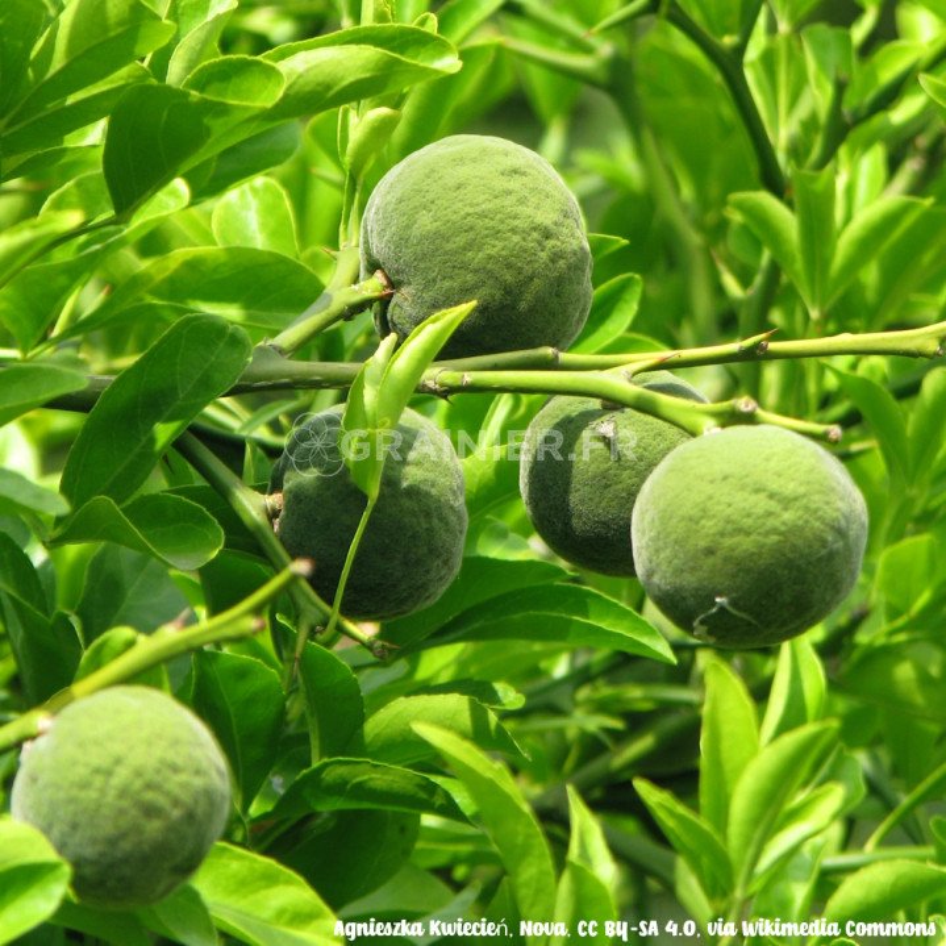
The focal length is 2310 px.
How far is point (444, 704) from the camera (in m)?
0.409
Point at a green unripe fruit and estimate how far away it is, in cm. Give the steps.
Location: (747, 534)
Edge pixels: (637, 558), (866, 513)
Size in pixels = sqrt((866 - 637)**2 + (558 - 513)**2) = 233 px
True size ~ 3.7 cm
Distance = focal length * true size / size in pixels = 2310 * 3.7 / 233 = 36.7 cm
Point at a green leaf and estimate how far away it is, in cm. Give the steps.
Location: (213, 288)
Edge pixels: (61, 336), (316, 278)
Size in pixels = sqrt((316 - 61)**2 + (336 - 278)**2) = 262 px
True size ~ 4.9 cm
Distance = focal length * true size / size in pixels = 2310 * 4.9 / 262 = 43.2 cm
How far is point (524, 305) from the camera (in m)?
0.398
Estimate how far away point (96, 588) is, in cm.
45.0
